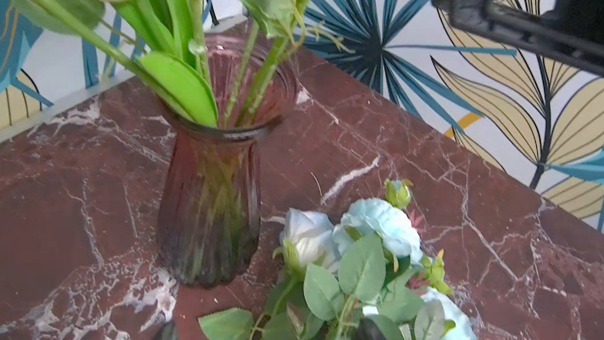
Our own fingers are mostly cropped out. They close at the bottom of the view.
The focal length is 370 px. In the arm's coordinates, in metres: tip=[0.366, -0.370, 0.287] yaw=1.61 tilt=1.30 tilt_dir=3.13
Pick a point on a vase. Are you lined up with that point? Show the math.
Vase: at (212, 205)
Going straight down, the gripper lands: below the picture
Gap right in the picture ≈ -0.016 m
Gap up in the picture ≈ 0.136 m
Picture right, in the arm's axes = (cos(yaw), sin(yaw)) = (cos(1.61), sin(1.61)) = (-0.039, 0.999)
Picture up, in the arm's axes = (-sin(yaw), cos(yaw)) = (-0.999, -0.039)
Move = gap right × picture right + gap up × picture up = -0.016 × (-0.039, 0.999) + 0.136 × (-0.999, -0.039) = (-0.135, -0.021) m
Target = tip + move = (0.366, -0.370) + (-0.135, -0.021) = (0.231, -0.391) m
Length of the move = √((-0.135)² + (-0.021)²) = 0.137 m
Lined up (within 0.02 m)? 0.137 ≥ 0.02, so no
